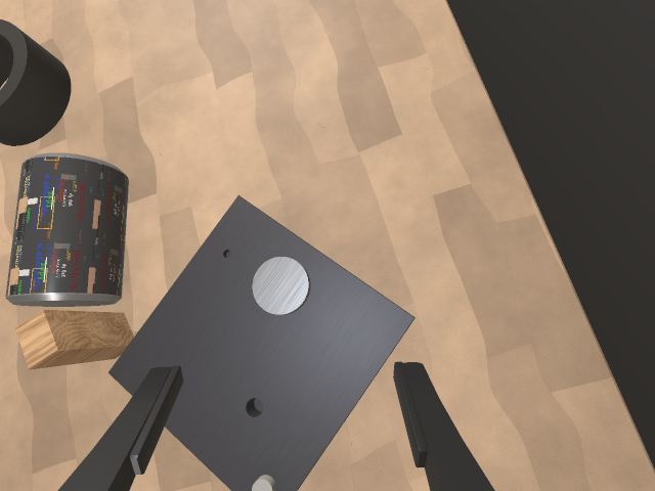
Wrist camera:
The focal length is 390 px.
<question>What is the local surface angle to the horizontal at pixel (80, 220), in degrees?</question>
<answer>About 49°</answer>
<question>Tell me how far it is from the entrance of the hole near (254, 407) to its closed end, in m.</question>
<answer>About 0.015 m</answer>
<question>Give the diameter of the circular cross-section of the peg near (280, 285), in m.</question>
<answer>About 0.038 m</answer>
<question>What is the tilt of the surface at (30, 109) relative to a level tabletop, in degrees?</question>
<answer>About 90°</answer>
